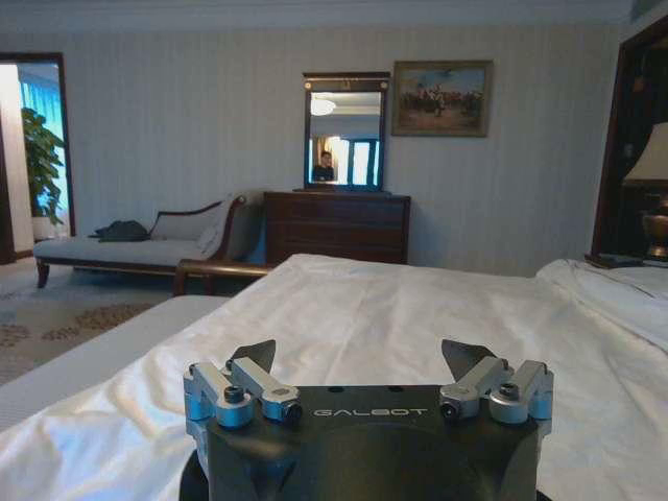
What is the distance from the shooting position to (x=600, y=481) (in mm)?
494

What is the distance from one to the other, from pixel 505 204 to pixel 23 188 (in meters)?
4.816

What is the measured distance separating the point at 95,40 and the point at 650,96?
4.543 metres

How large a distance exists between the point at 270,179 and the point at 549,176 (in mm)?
2347

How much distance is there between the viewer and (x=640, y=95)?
9.822 feet

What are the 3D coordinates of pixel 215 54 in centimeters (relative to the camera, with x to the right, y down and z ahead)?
(-103.2, -174.2, 353.6)

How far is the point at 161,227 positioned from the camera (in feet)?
12.394

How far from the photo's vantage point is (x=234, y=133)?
3634 mm

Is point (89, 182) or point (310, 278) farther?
point (89, 182)

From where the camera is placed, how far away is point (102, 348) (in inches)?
49.93

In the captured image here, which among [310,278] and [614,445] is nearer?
[614,445]

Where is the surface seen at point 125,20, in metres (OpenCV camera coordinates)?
(-1.834, -2.070, 3.580)

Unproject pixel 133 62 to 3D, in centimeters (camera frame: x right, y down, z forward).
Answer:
(-179.8, -173.0, 363.8)

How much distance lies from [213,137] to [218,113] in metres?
0.213

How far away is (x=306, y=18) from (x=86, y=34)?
6.565ft

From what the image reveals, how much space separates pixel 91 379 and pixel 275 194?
7.575ft

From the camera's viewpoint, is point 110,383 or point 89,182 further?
point 89,182

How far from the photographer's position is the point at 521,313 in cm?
107.8

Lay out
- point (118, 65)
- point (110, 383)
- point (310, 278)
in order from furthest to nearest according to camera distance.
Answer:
point (118, 65)
point (310, 278)
point (110, 383)

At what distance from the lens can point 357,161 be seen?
3.522 m

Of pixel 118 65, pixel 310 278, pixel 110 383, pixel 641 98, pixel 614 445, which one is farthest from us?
pixel 118 65

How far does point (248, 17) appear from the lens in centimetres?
344.4

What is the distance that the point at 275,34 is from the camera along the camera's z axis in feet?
11.298
